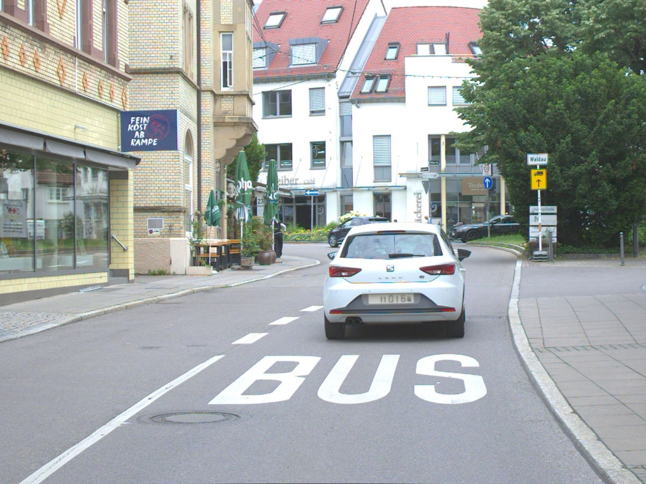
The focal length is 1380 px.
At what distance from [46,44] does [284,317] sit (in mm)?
7433

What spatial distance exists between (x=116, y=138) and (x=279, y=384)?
57.4 feet

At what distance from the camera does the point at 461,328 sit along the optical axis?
16454 mm

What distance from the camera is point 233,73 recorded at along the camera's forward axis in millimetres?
43650

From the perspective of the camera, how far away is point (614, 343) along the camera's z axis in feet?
51.1

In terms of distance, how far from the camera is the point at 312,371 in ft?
45.9

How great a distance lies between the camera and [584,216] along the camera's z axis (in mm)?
43635

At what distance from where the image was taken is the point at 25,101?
936 inches

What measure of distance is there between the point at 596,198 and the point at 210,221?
40.8 feet

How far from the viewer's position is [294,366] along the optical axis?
14462mm

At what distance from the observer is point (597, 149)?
41.5 metres

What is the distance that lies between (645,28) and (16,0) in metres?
33.7

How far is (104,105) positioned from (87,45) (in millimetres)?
1486

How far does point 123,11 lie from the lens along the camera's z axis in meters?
31.0

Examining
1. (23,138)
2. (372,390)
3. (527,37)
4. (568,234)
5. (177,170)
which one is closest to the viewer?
(372,390)

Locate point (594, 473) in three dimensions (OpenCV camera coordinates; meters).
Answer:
(1.64, 1.39, 8.39)

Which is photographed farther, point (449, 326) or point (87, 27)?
point (87, 27)

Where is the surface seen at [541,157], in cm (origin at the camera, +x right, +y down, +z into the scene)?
(639, -245, 4056)

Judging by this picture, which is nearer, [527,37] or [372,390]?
[372,390]

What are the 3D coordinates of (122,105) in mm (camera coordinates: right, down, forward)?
(-4394, -2967, 30317)

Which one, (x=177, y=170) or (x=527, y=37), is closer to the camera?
(x=177, y=170)

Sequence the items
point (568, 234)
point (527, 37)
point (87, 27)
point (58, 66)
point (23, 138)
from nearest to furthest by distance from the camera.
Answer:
point (23, 138) < point (58, 66) < point (87, 27) < point (568, 234) < point (527, 37)

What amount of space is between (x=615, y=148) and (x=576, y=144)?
54.1 inches
